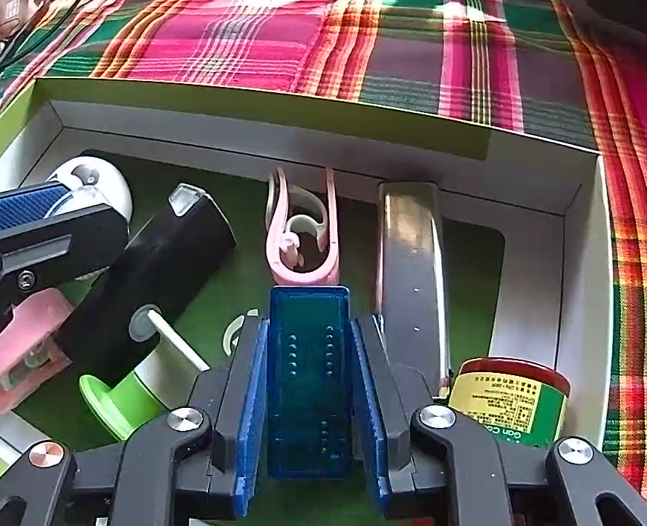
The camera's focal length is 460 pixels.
- Find the distance between the spot at pixel (263, 387) and the camera.
- Approximately 10.4 centimetres.
- If I'm looking through this camera, how far away is the blue case at (310, 380)?
- The camera is 11.9 centimetres from the blue case at (310, 380).
- For the log: distance between the red lid at (518, 368) and the long metal bar at (409, 267)?
- 4.9 centimetres
- If I drew a straight line from the green spool at (118, 393) to the spot at pixel (235, 260), how long would it be?
- Around 6.3 centimetres.
- the depth at the black flashlight at (152, 290)?
- Roughly 12.8 centimetres.
- Say which is nearer to the lens: the green spool at (118, 393) or the pink hook-shaped clip at (299, 239).
- The green spool sits closer.
